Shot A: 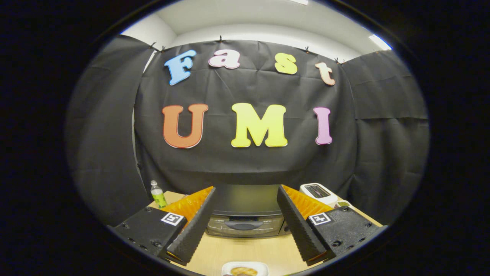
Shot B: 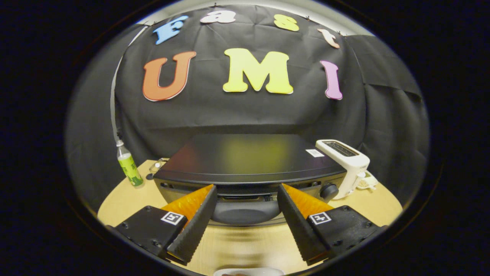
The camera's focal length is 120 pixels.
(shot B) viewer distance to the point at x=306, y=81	54cm
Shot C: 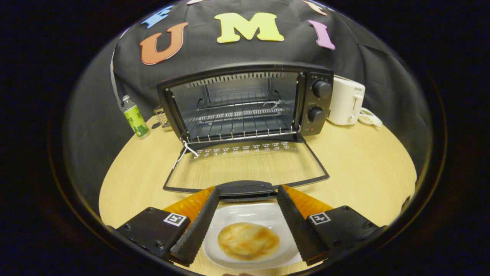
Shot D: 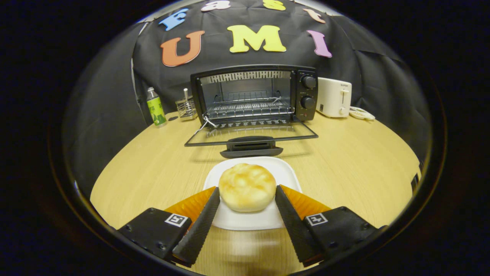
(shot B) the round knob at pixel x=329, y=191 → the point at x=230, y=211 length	16cm
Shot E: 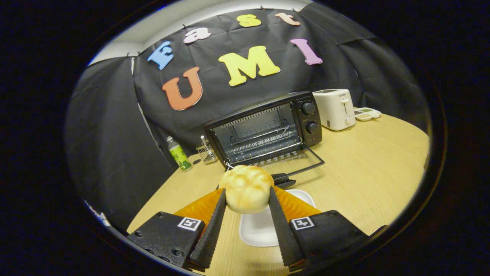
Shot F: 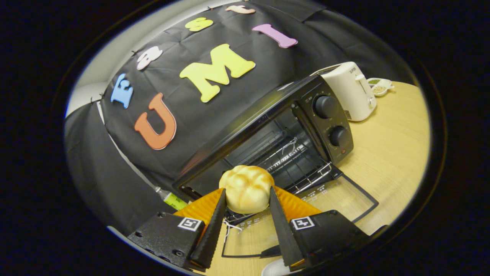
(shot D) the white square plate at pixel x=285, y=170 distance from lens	18cm
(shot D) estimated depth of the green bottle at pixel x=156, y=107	38cm
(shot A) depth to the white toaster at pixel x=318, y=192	43cm
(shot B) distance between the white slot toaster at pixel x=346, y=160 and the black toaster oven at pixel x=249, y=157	25cm
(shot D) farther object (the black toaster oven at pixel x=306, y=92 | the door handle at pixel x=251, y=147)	the black toaster oven
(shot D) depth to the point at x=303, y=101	29cm
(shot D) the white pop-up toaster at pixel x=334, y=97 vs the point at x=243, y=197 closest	the point at x=243, y=197
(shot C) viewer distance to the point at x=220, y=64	46cm
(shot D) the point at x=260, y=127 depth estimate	35cm
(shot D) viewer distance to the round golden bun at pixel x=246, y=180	13cm
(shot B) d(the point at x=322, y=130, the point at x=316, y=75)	37cm
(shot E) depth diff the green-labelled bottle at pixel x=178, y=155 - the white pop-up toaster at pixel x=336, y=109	16cm
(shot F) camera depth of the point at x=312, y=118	16cm
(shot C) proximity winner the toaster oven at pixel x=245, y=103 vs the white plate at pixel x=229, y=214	the white plate
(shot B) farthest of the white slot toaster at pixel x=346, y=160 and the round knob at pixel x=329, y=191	the white slot toaster
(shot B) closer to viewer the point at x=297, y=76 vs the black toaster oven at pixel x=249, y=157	the black toaster oven at pixel x=249, y=157
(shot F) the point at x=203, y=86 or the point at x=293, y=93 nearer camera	the point at x=293, y=93
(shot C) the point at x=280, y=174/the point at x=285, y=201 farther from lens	the point at x=280, y=174
